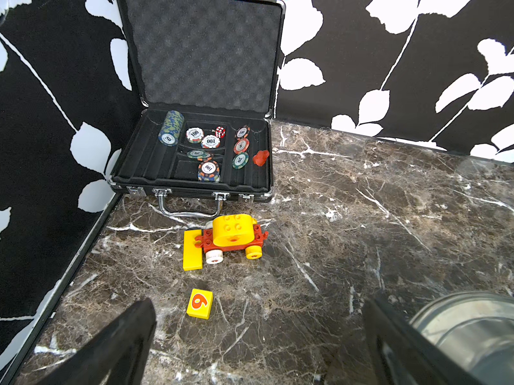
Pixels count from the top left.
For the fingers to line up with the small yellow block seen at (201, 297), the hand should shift 7.6 centimeters left.
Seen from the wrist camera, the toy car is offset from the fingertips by 4.0 centimeters left.
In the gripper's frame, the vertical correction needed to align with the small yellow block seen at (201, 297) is 17.2 centimeters down.
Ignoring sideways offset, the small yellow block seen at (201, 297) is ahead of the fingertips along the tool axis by 13.7 centimeters.
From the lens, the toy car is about 31.2 centimeters away.
